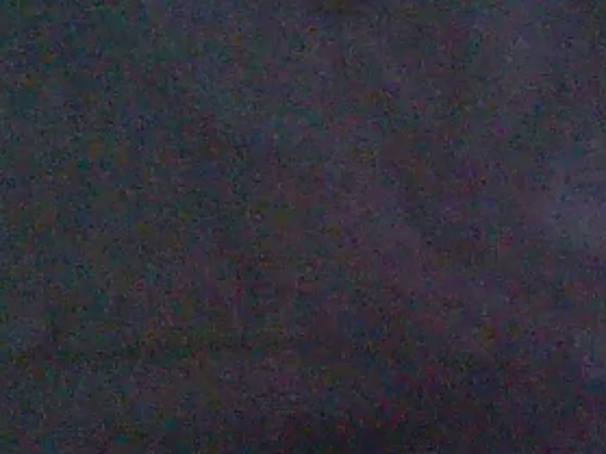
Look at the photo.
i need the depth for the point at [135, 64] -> 128 mm
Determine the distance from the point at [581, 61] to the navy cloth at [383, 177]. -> 34 mm
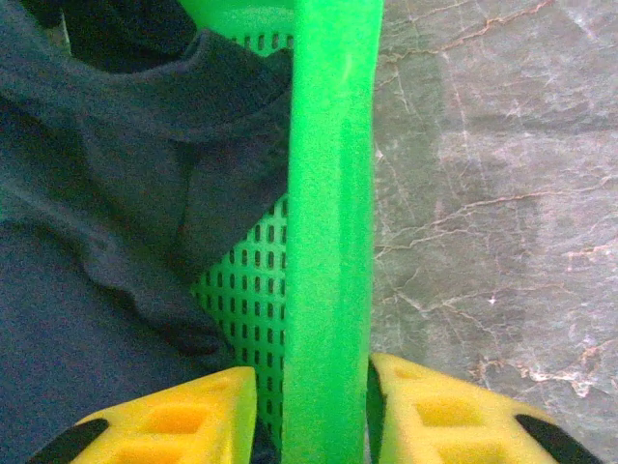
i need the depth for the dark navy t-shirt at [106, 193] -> 151 mm
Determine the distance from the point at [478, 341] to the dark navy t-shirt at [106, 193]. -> 157 mm
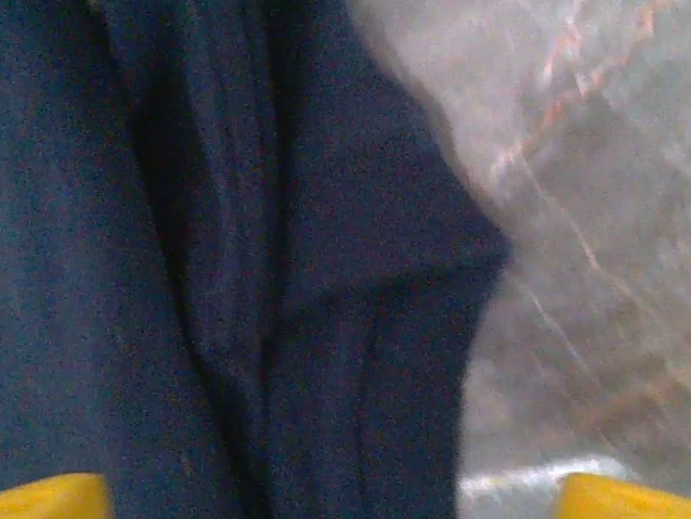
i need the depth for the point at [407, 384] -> 117 mm
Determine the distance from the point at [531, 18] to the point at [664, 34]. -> 21 mm
